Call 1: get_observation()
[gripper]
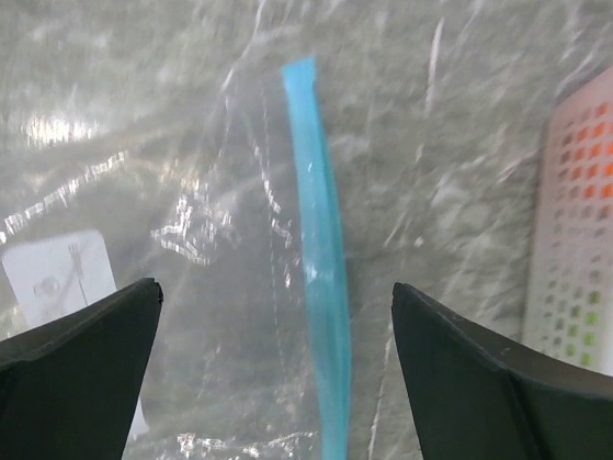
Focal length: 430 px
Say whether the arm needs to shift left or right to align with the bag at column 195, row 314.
left
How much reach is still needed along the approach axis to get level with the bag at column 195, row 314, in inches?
1.8 inches
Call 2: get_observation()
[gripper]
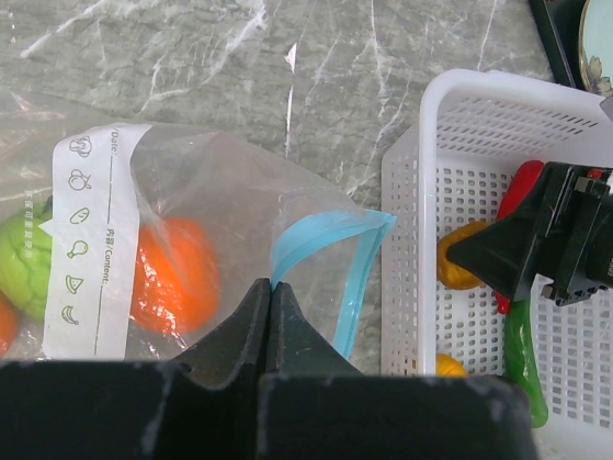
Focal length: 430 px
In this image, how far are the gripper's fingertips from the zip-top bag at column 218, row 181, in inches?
7.7 inches
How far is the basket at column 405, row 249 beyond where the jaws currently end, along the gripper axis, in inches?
4.9 inches
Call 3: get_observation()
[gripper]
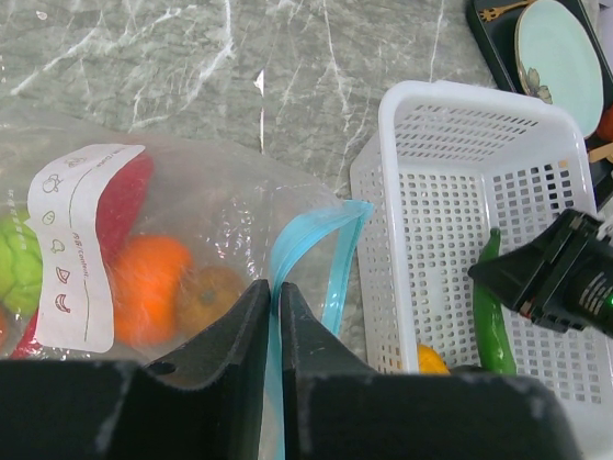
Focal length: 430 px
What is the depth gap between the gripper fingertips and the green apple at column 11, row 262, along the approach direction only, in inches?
2.4 inches
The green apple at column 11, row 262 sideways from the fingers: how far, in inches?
left 6.1 inches
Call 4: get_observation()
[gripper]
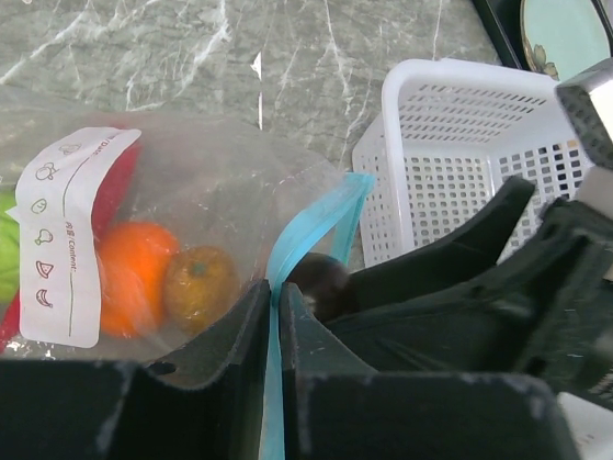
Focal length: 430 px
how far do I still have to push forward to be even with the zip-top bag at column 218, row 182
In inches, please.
7.0 inches
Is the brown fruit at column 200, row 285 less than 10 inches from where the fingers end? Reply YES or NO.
YES
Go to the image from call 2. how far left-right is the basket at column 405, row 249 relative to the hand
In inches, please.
right 3.6 inches
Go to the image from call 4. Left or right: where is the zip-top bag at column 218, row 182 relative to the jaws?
left
